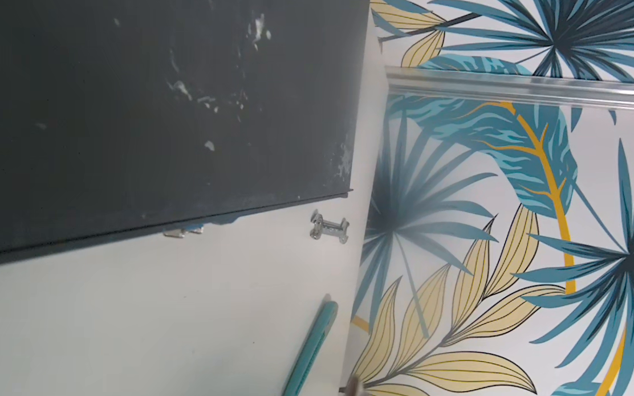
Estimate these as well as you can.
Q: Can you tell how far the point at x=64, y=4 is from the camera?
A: 103 millimetres
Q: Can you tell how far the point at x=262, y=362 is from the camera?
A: 333 millimetres
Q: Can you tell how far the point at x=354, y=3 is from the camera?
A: 312 millimetres
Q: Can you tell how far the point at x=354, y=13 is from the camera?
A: 315 millimetres
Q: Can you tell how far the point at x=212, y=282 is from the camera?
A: 249 millimetres
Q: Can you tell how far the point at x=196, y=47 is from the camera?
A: 149 millimetres
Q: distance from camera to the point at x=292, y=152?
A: 235 millimetres
